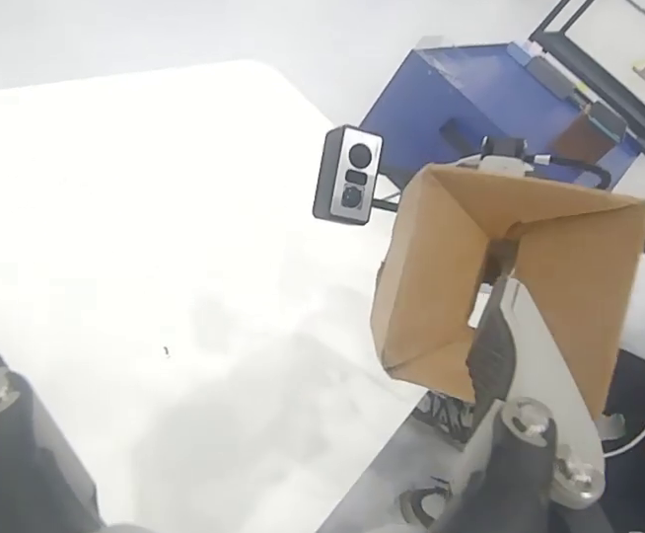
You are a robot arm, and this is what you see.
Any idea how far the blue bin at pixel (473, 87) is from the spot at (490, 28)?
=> Roughly 436.5 centimeters
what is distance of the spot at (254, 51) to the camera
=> Roughly 230.0 centimeters
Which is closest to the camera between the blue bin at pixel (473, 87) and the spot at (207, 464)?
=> The spot at (207, 464)
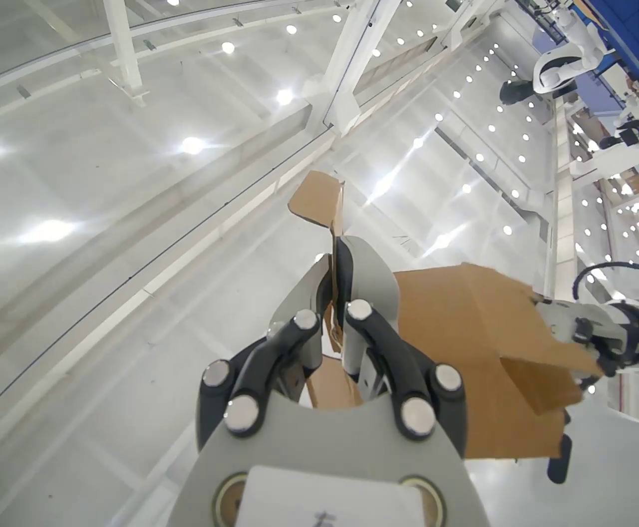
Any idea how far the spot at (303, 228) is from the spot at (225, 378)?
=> Roughly 450.5 centimeters
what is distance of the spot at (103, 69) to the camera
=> Roughly 311.0 centimeters
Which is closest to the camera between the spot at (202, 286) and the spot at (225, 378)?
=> The spot at (225, 378)
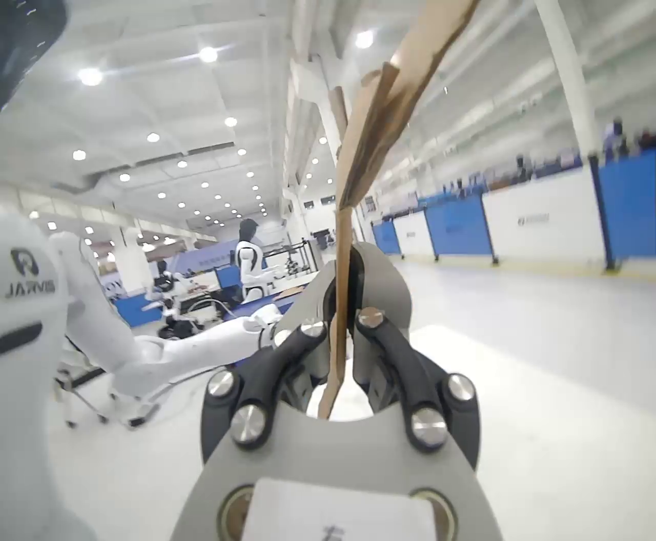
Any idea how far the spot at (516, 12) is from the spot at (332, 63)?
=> Roughly 314.1 centimeters
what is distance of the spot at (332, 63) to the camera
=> Roughly 460.4 centimeters
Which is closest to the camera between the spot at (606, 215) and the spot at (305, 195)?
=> The spot at (606, 215)
